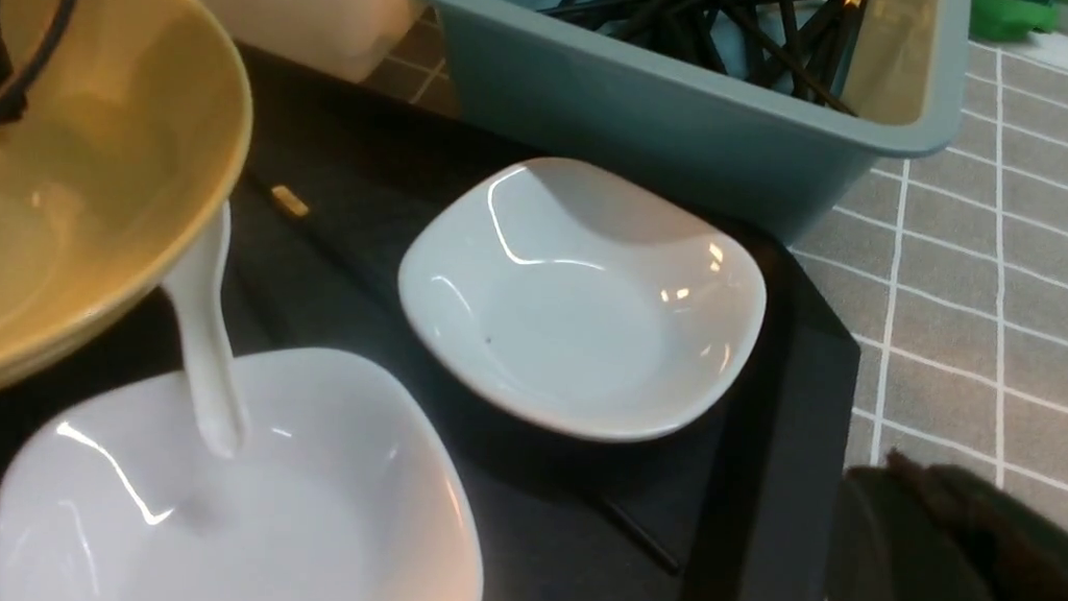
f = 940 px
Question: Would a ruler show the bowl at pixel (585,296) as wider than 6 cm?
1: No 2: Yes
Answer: 2

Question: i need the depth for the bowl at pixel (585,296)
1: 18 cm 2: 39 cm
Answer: 2

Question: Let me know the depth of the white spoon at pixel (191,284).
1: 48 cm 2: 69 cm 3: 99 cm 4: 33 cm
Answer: 4

